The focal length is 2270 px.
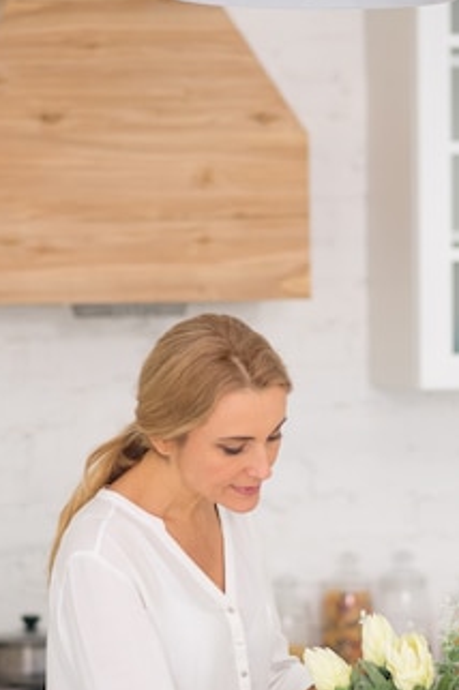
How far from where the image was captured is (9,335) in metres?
4.75

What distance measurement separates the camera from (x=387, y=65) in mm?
4777

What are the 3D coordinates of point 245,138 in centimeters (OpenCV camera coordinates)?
(3, -40, 446)

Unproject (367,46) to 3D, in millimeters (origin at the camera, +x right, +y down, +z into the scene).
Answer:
(298, -644, 4921)

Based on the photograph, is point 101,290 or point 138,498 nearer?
point 138,498

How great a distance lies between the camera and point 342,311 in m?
4.93

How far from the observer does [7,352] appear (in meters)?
4.76

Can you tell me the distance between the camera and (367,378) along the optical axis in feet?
16.2

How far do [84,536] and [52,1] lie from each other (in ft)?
6.17

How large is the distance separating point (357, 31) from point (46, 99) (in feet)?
2.81

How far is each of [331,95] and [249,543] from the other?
6.72ft

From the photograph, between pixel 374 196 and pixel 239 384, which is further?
pixel 374 196

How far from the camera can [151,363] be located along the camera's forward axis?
291 centimetres

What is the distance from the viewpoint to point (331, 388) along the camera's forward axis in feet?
16.2

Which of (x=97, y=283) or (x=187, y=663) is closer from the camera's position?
(x=187, y=663)

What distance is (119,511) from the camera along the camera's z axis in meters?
2.88

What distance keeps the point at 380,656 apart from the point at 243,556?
0.40 m

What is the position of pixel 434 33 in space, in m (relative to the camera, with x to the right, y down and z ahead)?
(0.41, -0.63, 4.59)

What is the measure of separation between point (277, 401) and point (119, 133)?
1.60 metres

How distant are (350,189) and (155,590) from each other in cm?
221

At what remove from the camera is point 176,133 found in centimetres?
443
